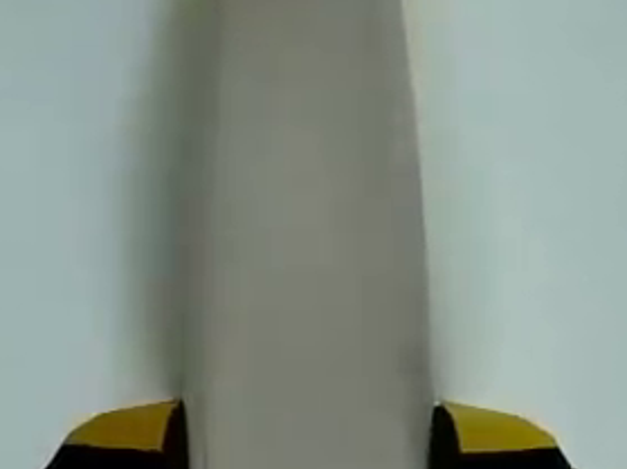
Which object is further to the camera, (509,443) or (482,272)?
(482,272)

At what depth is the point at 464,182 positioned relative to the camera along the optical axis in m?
0.132

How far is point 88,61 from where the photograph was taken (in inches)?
5.49

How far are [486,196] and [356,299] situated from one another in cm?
6.1

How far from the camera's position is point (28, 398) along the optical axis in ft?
0.390

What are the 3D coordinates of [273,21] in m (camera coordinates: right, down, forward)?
(-0.010, -0.051, 0.106)

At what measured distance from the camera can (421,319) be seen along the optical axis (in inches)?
3.71

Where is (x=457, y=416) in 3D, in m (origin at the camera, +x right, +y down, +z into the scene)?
(0.030, 0.039, 0.092)

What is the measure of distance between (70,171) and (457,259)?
118 mm

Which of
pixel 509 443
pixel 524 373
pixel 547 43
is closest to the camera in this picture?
pixel 509 443

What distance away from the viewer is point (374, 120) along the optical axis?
10.2 cm

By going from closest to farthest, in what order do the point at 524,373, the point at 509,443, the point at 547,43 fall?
the point at 509,443, the point at 524,373, the point at 547,43

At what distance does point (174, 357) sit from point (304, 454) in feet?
0.172

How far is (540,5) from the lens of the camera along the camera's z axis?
0.146m

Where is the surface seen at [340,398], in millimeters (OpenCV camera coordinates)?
(5, 32, 89)

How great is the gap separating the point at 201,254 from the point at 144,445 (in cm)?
4.1

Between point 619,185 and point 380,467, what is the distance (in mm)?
117

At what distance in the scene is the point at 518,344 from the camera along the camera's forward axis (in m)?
0.124

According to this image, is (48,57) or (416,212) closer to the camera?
(416,212)

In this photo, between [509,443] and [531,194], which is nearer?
[509,443]

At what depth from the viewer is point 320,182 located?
98mm

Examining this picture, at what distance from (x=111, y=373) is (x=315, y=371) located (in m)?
0.067

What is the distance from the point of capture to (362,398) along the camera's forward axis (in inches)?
3.49
